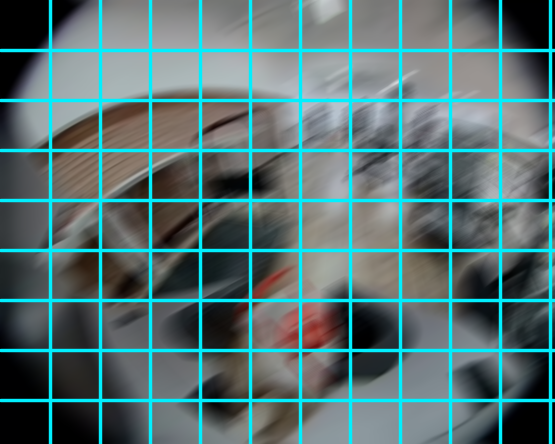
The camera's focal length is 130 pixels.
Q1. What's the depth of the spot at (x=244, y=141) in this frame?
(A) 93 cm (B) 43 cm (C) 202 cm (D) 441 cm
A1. (C) 202 cm

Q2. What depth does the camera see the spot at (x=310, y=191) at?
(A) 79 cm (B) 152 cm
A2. (B) 152 cm

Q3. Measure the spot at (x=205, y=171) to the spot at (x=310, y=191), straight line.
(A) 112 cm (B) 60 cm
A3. (A) 112 cm

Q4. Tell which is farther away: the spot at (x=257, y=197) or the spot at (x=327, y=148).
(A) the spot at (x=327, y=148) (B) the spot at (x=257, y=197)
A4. (A) the spot at (x=327, y=148)

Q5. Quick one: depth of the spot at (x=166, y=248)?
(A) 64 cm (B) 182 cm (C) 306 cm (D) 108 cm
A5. (D) 108 cm

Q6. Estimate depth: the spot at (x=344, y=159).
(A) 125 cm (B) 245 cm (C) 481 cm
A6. (B) 245 cm

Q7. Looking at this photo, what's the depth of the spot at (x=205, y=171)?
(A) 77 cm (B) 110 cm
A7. (A) 77 cm

